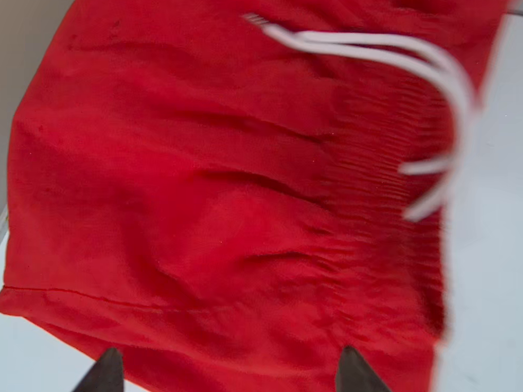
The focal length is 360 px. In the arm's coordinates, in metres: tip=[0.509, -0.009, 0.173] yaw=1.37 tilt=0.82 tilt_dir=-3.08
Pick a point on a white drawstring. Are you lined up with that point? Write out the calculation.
White drawstring: at (441, 71)
Where the gripper would land if lowered vertically: (271, 325)
Gap right in the image ≈ 0.089 m
Gap up in the image ≈ 0.108 m
Image right, in the arm's axes = (cos(yaw), sin(yaw)) = (cos(1.37), sin(1.37)) = (0.199, 0.980)
Image up, in the arm's axes = (-sin(yaw), cos(yaw)) = (-0.980, 0.199)
Move = gap right * image right + gap up * image up = 0.089 * (0.199, 0.980) + 0.108 * (-0.980, 0.199) = (-0.088, 0.109) m
Target = tip + move = (0.509, -0.009) + (-0.088, 0.109) = (0.421, 0.100) m
Distance to move = sqrt((-0.088)^2 + 0.109^2) = 0.140 m
Lined up (within 0.02 m)? 0.140 >= 0.02, so no
